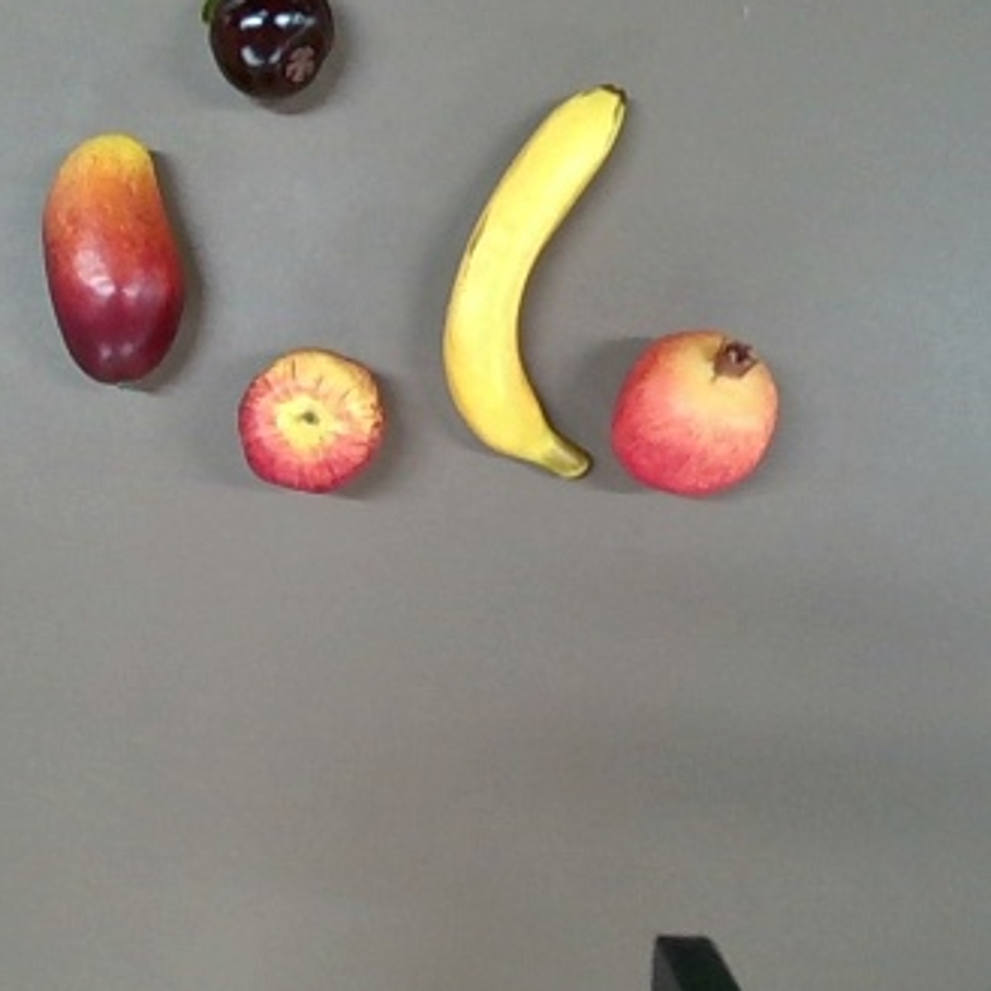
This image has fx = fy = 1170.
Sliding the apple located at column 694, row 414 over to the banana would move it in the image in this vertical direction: up.
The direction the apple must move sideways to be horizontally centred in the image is left.
